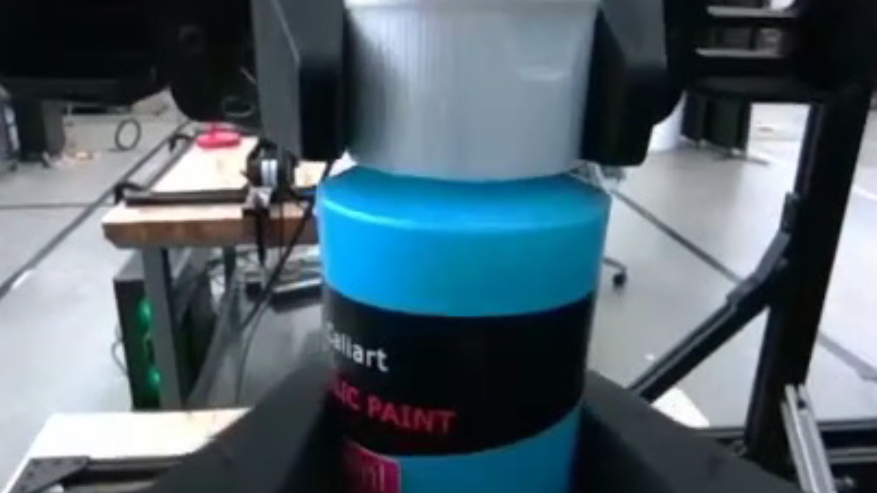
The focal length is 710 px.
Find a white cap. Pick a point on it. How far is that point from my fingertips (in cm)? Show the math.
Where the fingertips would meet: at (447, 403), depth ≈ 11.0 cm
White cap: at (472, 11), depth ≈ 7.0 cm
Forward = object depth - fingertip depth = 7.0 - 11.0 = -4.0 cm
Right of the fingertips ≈ -0.1 cm
Down from the fingertips ≈ -4.6 cm
Distance = √(forward² + right² + down²) = √((-4.0)² + (-0.1)² + (-4.6)²) = 6.1 cm
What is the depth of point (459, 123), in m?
0.075
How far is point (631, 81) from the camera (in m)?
0.073
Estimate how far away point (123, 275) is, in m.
2.270
